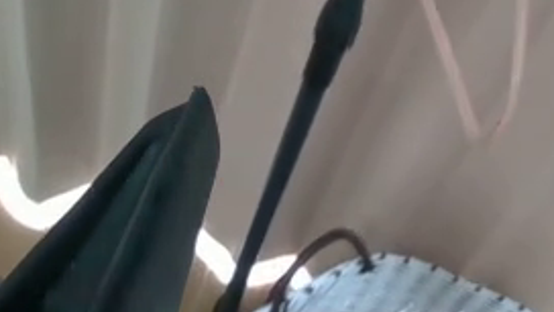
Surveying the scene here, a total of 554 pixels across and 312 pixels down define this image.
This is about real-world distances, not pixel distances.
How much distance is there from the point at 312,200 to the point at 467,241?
0.891 ft

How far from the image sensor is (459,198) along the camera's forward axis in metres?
1.032

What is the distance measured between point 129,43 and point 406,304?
0.516 meters

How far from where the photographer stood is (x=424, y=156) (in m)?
0.983

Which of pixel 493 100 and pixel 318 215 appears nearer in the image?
pixel 493 100

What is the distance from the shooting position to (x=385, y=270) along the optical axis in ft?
2.688

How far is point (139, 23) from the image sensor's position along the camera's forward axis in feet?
3.051

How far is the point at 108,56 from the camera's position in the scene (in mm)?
997

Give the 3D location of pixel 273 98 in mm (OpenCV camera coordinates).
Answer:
(0, -80, 970)

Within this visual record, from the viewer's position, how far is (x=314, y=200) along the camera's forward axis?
1.113 meters

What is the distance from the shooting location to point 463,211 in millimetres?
1049

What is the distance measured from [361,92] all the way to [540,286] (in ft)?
1.712

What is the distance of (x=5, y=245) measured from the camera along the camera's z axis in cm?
119.1

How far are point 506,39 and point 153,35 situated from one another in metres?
0.462

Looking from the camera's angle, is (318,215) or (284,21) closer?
(284,21)

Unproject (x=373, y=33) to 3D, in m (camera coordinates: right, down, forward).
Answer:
(0.125, -0.156, 0.845)

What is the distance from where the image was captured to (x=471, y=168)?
978mm

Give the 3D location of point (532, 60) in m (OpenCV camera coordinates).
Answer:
(0.330, -0.124, 0.817)

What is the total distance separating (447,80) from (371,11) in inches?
5.70

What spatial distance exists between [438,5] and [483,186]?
337mm
